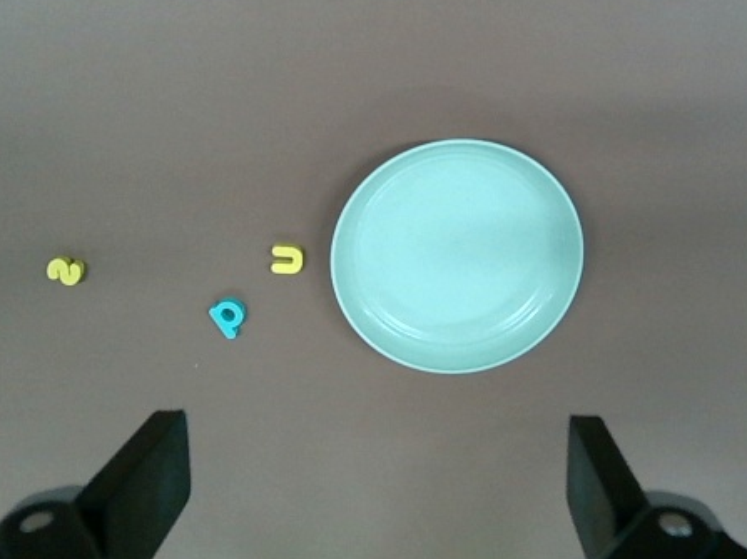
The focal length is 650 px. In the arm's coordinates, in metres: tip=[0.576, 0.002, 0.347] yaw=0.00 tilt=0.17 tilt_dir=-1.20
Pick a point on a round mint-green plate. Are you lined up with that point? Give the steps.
Round mint-green plate: at (458, 241)
Where the gripper would land: (380, 150)
Error right in the image: about 0.061 m
Error up in the image: about -0.075 m
Image right, in the arm's axes = (cos(yaw), sin(yaw)) = (cos(0.00), sin(0.00)) = (1.000, 0.000)
Image up, in the arm's axes = (-sin(yaw), cos(yaw)) = (0.000, 1.000)
Move = error right * image right + error up * image up = 0.061 * (1.000, 0.000) + (-0.075) * (0.000, 1.000) = (0.061, -0.075) m
New position = tip + move = (0.576, 0.002) + (0.061, -0.075) = (0.637, -0.073) m
Length of the move = sqrt(0.061^2 + (-0.075)^2) = 0.097 m
Lined up (within 0.02 m)? 0.097 >= 0.02, so no
